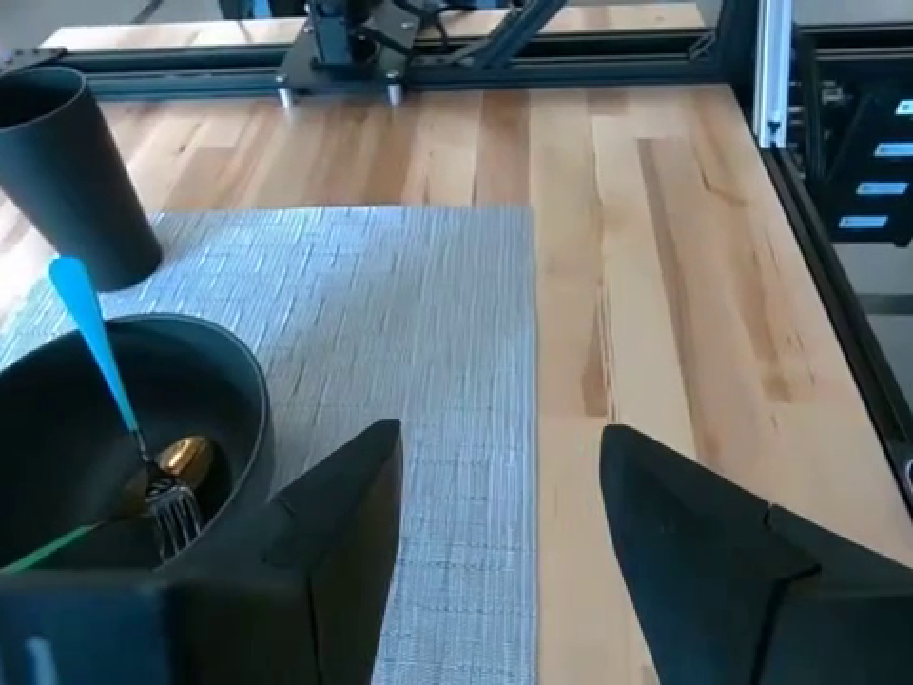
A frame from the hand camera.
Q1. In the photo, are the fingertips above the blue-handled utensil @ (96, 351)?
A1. no

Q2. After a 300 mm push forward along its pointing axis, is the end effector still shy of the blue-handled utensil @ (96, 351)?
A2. no

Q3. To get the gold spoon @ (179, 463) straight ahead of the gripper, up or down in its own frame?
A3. down

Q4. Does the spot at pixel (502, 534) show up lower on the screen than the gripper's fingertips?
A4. yes

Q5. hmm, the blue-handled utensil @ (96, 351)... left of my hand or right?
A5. left

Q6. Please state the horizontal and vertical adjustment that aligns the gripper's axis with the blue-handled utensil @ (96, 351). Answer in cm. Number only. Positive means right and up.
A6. -18.8, -4.8

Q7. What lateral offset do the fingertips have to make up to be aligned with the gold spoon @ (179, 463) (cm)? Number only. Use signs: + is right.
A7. -15.0

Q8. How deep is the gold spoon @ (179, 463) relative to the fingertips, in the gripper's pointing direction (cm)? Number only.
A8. 17.3

